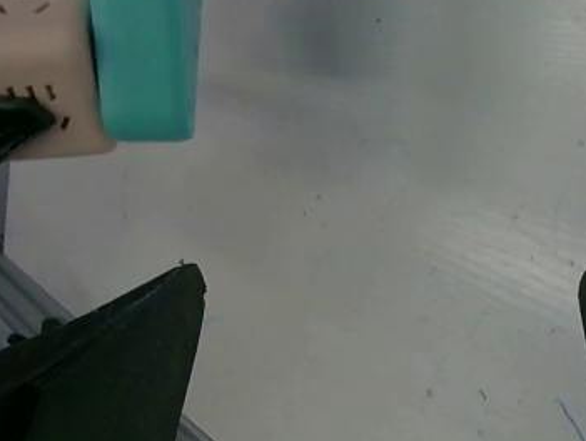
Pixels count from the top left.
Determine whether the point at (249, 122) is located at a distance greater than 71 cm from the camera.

Nope.

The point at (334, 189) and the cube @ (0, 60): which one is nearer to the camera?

cube @ (0, 60)

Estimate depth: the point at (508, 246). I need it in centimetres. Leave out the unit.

27.5

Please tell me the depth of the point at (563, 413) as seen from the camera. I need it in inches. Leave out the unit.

10.1

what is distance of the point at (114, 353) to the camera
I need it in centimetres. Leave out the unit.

11.0

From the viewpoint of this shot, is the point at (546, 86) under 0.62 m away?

Yep.

